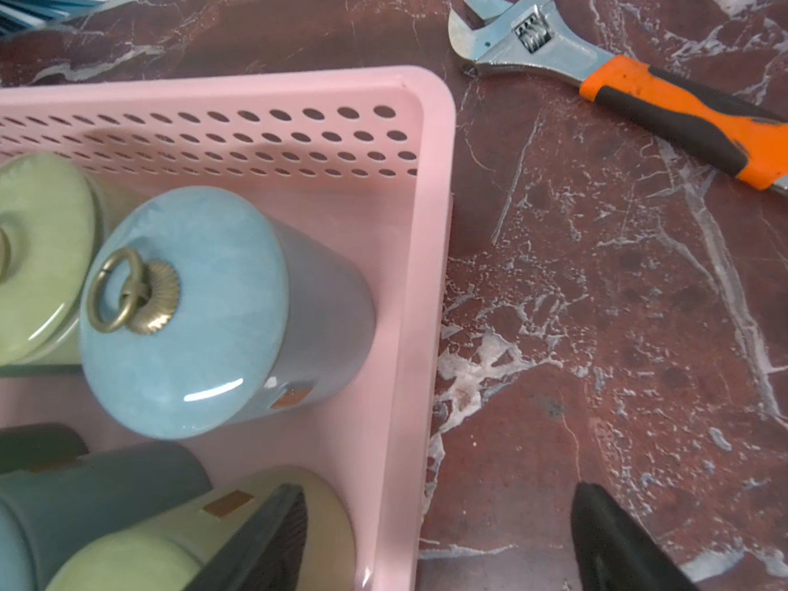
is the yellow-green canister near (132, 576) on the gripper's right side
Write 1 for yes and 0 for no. 0
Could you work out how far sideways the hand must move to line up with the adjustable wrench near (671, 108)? Right: 10.7 cm
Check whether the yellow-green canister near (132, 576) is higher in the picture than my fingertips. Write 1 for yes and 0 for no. 0
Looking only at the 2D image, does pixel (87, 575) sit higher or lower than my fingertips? Lower
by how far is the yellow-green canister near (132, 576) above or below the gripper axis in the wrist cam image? Down: 3.2 cm
